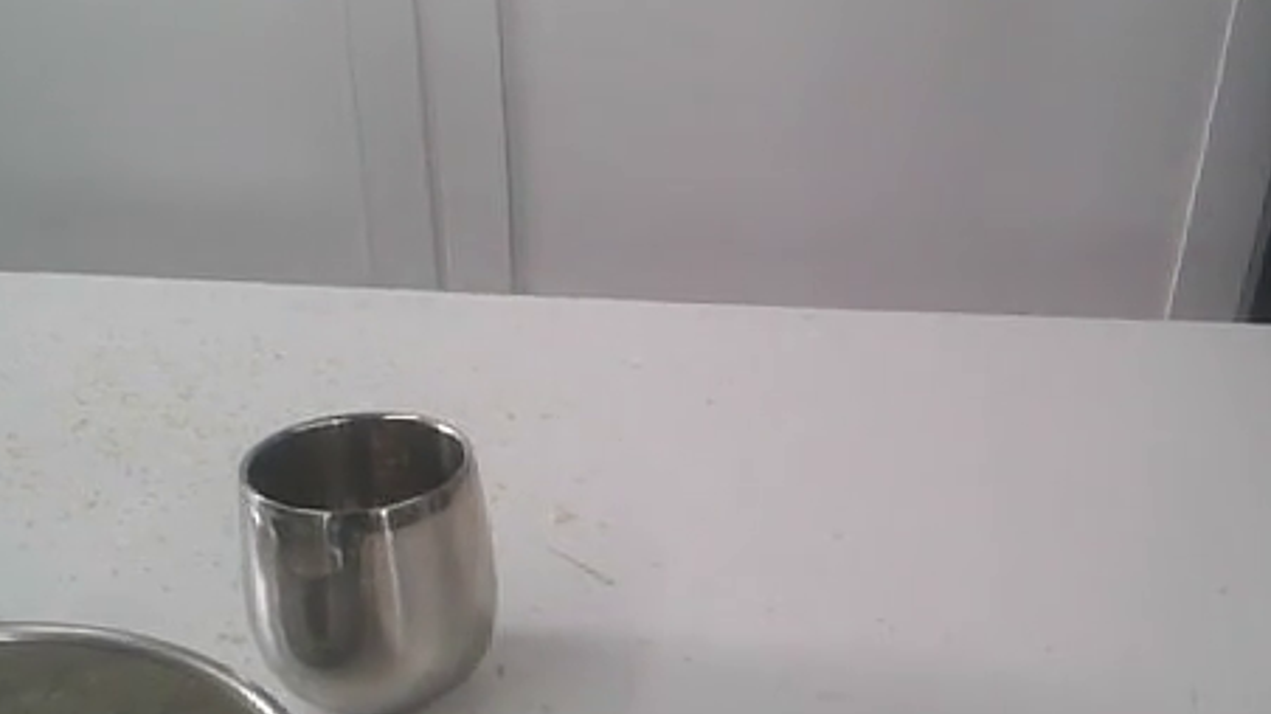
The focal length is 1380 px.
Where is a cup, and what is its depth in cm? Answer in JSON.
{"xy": [364, 563], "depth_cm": 38.4}
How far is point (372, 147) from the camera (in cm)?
106.7
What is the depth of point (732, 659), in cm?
44.6
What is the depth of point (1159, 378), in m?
0.638
